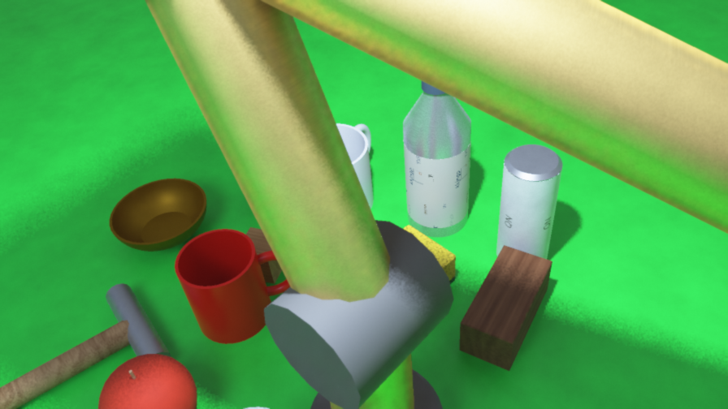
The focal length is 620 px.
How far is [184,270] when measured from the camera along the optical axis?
0.602m

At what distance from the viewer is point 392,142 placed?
0.837 meters

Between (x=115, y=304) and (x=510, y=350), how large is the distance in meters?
0.395

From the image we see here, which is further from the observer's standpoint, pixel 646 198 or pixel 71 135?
pixel 71 135

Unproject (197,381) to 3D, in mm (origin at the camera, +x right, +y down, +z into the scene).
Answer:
(-158, 168, 590)

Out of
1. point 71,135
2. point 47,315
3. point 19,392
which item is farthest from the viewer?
point 71,135

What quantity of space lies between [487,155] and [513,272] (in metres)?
0.241

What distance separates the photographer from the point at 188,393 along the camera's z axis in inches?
20.64

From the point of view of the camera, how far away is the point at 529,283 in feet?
1.919

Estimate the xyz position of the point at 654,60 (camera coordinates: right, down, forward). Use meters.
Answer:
(0.120, -0.059, 0.256)

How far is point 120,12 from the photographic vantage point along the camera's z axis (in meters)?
1.219

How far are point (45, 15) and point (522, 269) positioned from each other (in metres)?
1.106

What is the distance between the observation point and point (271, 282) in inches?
26.34

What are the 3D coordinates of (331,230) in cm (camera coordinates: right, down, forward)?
(-1.9, 1.4, 34.9)

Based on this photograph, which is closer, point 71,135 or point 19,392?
point 19,392

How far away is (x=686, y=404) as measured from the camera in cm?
53.1

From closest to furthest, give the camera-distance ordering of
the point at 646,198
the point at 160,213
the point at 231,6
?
the point at 231,6 < the point at 646,198 < the point at 160,213

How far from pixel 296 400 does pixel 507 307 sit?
8.28 inches

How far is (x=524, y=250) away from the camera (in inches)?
24.61

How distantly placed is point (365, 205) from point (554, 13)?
0.158m

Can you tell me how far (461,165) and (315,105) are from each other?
1.102 feet

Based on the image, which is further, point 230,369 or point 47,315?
point 47,315

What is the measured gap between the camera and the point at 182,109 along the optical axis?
3.087 feet
